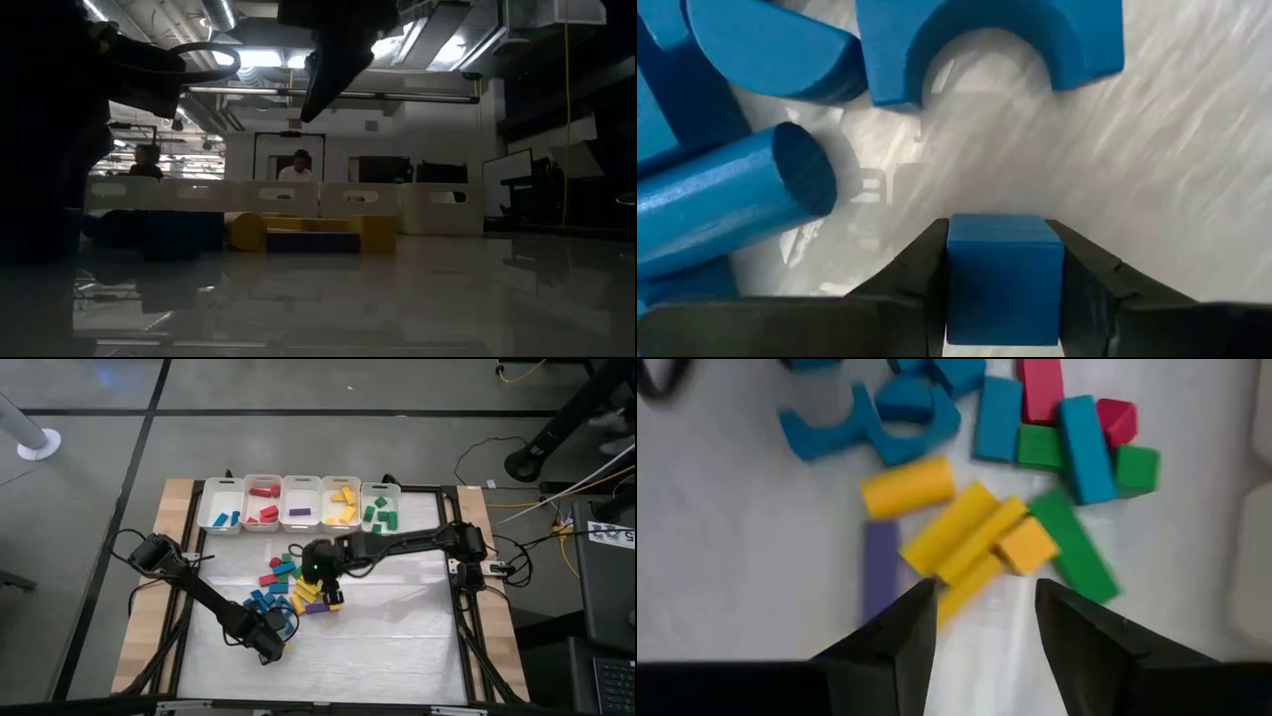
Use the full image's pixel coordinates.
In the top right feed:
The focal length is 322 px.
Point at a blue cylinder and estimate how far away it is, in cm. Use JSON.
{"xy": [726, 207], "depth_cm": 7.8}
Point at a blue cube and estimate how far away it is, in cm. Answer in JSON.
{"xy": [1004, 283], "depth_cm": 8.2}
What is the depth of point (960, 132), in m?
0.10
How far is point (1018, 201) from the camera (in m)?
0.11
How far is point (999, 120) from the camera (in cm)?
10.3
